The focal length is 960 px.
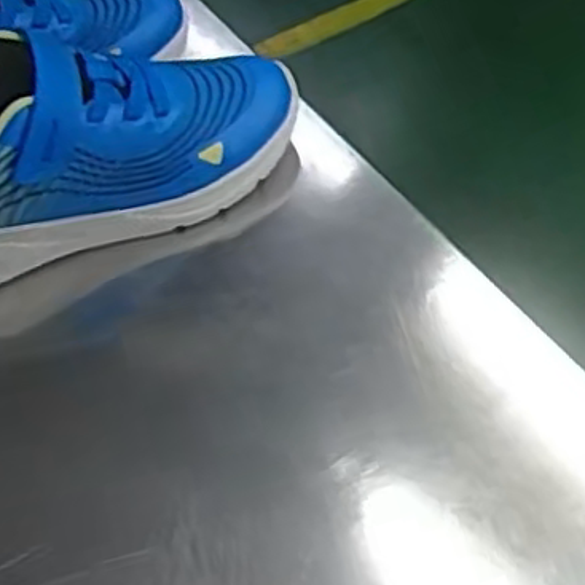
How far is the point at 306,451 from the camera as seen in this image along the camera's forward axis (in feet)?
3.49

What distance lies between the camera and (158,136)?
497mm

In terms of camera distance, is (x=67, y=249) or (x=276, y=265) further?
(x=276, y=265)

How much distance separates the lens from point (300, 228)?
99.6cm

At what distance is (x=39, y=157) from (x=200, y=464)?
2.095 feet

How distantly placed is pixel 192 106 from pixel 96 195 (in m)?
0.07

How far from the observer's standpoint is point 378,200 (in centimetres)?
98.4

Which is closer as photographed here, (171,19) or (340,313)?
(171,19)

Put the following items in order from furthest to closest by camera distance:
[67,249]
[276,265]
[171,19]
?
1. [276,265]
2. [171,19]
3. [67,249]

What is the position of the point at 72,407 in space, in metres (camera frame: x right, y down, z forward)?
(-0.214, 0.109, 1.041)

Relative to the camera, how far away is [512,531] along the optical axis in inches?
38.91

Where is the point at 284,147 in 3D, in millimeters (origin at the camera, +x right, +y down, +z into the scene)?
(-4, -81, 536)

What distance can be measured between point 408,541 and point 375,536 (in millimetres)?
34

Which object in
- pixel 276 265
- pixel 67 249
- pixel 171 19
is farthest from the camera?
pixel 276 265

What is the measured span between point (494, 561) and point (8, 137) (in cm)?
71.4

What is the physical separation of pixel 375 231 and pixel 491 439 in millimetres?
255

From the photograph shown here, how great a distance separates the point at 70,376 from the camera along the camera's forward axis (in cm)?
104.0

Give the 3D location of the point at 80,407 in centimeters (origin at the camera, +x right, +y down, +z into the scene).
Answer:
(-20.6, 10.9, 103.6)

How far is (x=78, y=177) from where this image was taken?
1.589 feet

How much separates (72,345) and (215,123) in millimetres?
557

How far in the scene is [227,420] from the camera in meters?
1.06

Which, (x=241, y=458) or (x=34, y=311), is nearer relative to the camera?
(x=34, y=311)

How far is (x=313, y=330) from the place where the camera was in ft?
3.38
